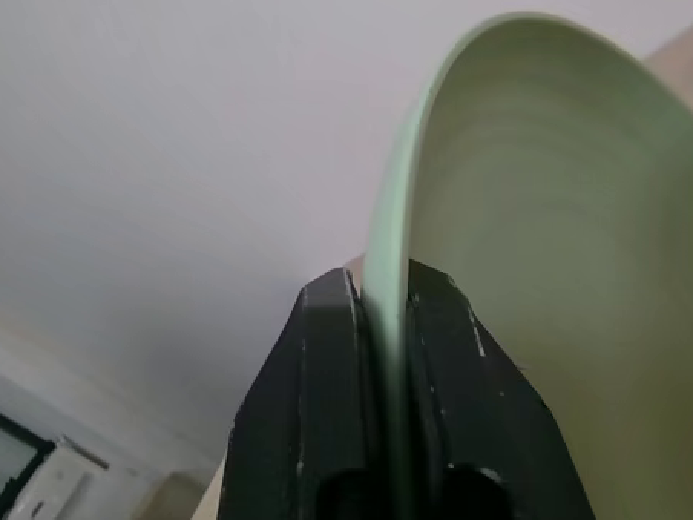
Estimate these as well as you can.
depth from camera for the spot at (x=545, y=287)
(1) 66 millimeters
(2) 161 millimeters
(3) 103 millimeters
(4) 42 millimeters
(2)
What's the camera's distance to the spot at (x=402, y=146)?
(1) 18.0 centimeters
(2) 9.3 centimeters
(2)
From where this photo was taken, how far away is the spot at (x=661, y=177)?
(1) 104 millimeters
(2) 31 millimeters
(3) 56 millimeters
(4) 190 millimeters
(4)
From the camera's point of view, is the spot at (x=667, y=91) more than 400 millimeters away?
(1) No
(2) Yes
(1)
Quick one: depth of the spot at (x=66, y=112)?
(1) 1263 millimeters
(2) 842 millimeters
(2)
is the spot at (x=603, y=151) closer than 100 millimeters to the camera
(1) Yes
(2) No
(2)
